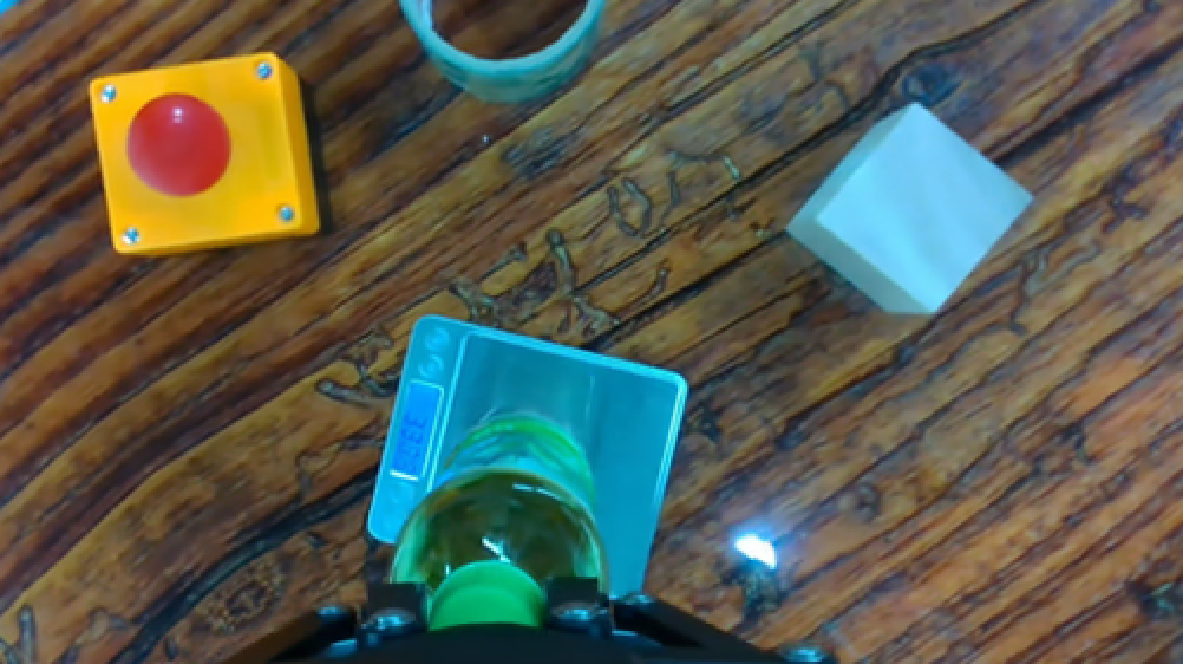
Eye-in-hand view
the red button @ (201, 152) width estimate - 3.8 centimetres
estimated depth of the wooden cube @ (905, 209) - 41.4 centimetres
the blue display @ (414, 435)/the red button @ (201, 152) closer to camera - the red button
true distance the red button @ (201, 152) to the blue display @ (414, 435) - 15.5 centimetres
